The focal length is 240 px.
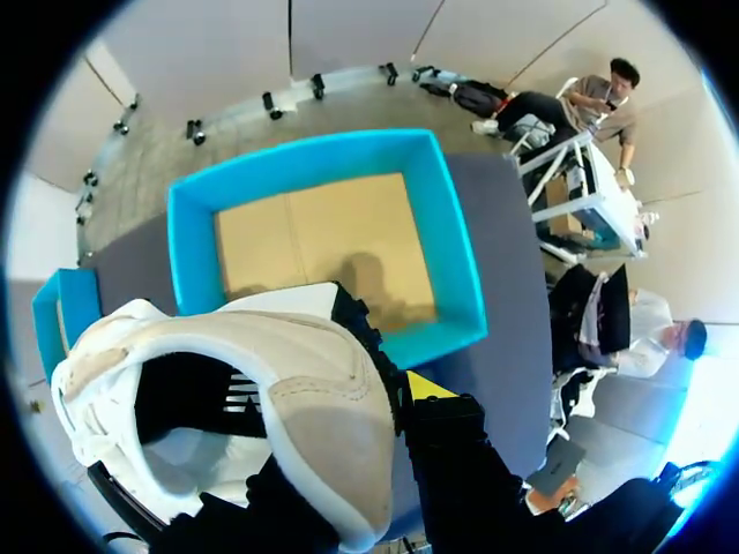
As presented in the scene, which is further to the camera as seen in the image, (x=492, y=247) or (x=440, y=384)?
(x=492, y=247)

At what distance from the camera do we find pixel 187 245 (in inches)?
9.62

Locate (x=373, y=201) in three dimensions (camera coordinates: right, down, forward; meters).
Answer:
(-0.021, -0.144, 0.406)

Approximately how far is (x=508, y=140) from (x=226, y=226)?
1939 millimetres

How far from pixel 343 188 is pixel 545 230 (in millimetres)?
1155

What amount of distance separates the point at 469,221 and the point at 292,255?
34.1cm

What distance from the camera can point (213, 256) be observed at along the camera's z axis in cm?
32.2

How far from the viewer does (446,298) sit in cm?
38.6

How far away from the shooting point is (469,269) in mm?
303

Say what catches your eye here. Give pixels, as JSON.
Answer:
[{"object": "shoe", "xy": [231, 404]}]

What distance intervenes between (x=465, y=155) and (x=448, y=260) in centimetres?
29.0

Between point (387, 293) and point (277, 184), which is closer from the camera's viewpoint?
point (277, 184)

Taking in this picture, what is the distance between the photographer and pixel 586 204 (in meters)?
0.751

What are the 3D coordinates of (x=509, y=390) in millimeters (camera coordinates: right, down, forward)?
(293, 252, 480)

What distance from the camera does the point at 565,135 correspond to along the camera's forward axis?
2.892ft

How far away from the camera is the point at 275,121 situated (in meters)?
1.080

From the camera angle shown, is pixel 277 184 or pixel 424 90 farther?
pixel 424 90

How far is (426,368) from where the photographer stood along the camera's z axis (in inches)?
16.90
